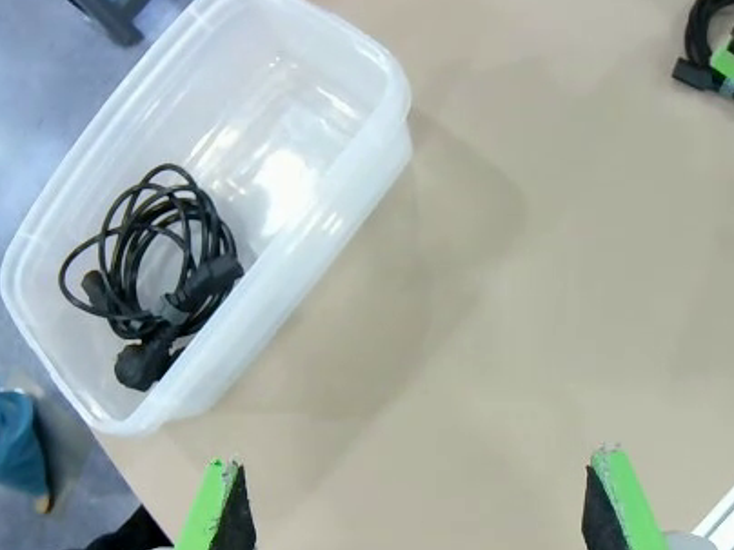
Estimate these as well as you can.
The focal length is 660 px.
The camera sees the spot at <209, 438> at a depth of fifty-three centimetres.
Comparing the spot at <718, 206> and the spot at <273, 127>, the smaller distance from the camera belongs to the spot at <718, 206>.
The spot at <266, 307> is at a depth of forty-seven centimetres.
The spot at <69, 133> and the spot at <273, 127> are one hundred sixty-four centimetres apart.
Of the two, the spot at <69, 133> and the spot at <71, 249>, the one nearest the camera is the spot at <71, 249>.
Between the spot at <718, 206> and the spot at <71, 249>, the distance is fifty-three centimetres.
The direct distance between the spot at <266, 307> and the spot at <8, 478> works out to one hundred forty-eight centimetres.
